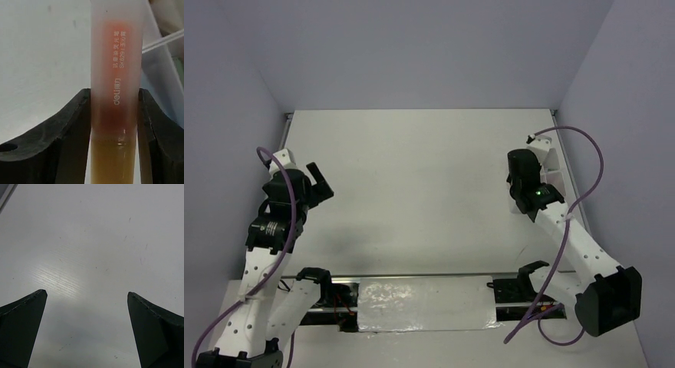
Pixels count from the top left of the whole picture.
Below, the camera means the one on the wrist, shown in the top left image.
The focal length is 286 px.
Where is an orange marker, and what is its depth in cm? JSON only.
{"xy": [117, 33], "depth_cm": 12.7}
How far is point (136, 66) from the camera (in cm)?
13.3
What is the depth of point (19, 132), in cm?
31.2
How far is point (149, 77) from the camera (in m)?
0.263
